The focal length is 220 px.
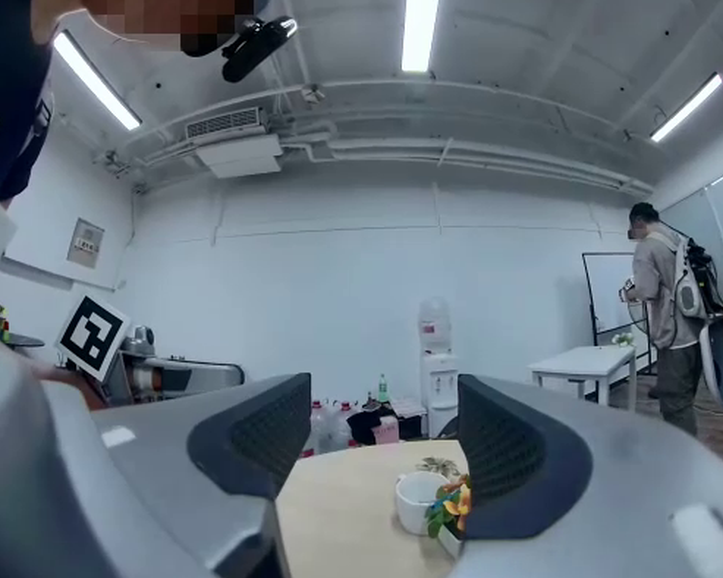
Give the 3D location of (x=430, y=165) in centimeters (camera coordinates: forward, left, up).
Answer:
(233.2, -81.0, 148.6)

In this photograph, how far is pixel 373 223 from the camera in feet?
7.368

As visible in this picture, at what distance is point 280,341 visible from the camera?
210.6 cm

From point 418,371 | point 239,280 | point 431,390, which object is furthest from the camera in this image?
point 239,280

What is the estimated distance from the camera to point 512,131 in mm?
2137

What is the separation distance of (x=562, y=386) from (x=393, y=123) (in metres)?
3.652

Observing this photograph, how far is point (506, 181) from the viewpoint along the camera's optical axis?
7.371 feet

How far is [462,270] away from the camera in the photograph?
2.096 m

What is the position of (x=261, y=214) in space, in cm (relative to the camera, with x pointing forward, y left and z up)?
(236.3, 115.2, 82.6)

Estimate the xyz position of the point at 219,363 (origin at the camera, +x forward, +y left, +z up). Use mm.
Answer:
(2107, 1487, -785)

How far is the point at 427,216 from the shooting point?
2223mm

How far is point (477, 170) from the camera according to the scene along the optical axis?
2.291 meters

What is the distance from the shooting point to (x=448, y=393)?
66.30 inches

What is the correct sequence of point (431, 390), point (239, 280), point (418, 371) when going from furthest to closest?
point (239, 280) → point (418, 371) → point (431, 390)

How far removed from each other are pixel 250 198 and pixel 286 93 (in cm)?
125.8

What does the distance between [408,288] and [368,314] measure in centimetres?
45.8

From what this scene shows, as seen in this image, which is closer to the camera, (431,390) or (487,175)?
(431,390)

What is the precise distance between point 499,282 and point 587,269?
1054mm

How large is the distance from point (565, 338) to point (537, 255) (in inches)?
39.48

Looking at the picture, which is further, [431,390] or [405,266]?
[405,266]

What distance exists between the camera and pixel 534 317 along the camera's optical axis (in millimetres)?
1959

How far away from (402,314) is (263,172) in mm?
2186

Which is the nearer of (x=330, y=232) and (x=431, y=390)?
(x=431, y=390)
